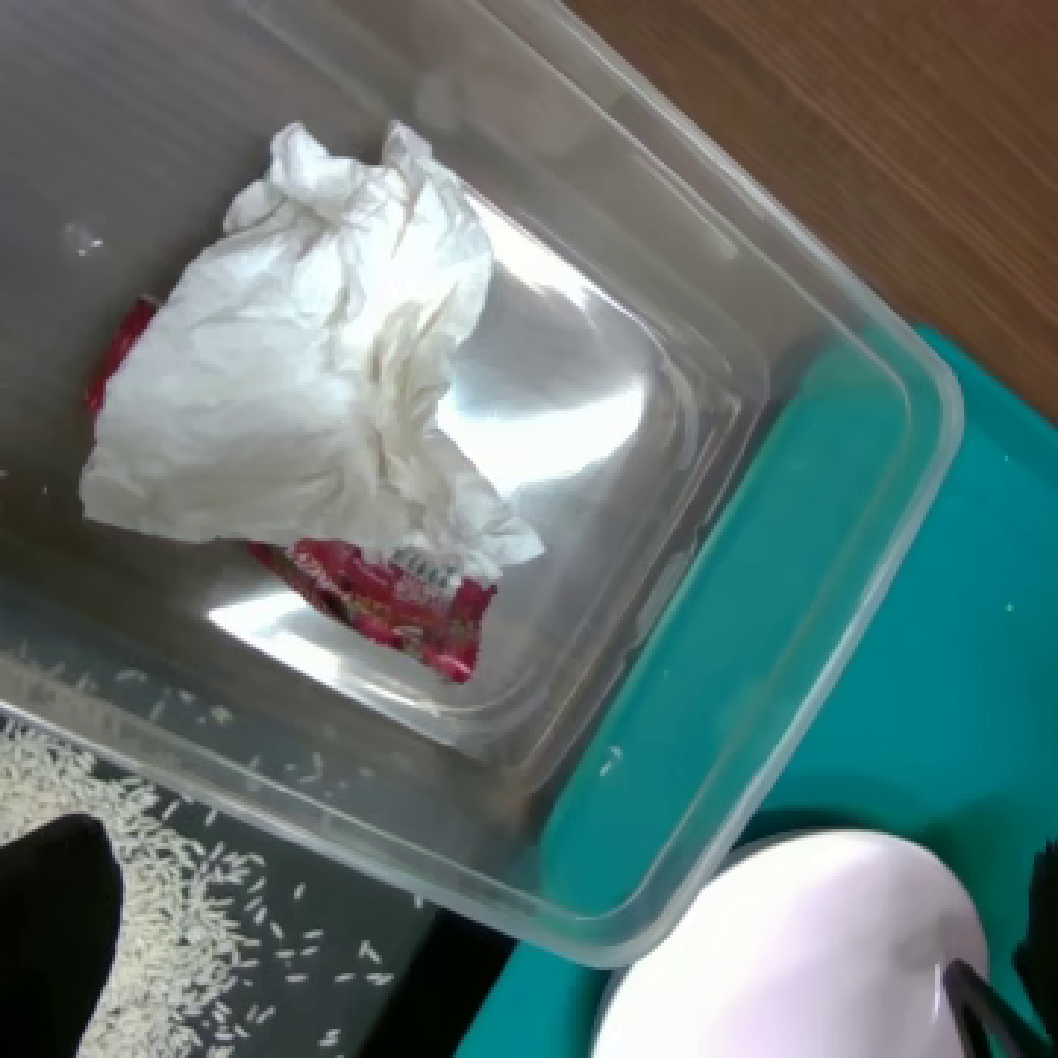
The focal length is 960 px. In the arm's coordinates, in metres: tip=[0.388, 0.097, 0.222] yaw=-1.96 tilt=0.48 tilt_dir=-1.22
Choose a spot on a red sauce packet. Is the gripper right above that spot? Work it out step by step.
Red sauce packet: pixel (415, 606)
Where the gripper would land: (344, 566)
Offset right in the image: about 0.021 m
Offset up in the image: about -0.014 m
Image right, in the arm's axes = (cos(yaw), sin(yaw)) = (cos(-1.96), sin(-1.96)) = (-0.379, -0.925)
Image up, in the arm's axes = (-sin(yaw), cos(yaw)) = (0.925, -0.379)
Move = offset right * image right + offset up * image up = 0.021 * (-0.379, -0.925) + (-0.014) * (0.925, -0.379) = (-0.021, -0.014) m
New position = tip + move = (0.388, 0.097) + (-0.021, -0.014) = (0.367, 0.083) m
Length of the move = sqrt((-0.021)^2 + (-0.014)^2) = 0.025 m
Lined up (within 0.02 m)? 0.025 >= 0.02, so no
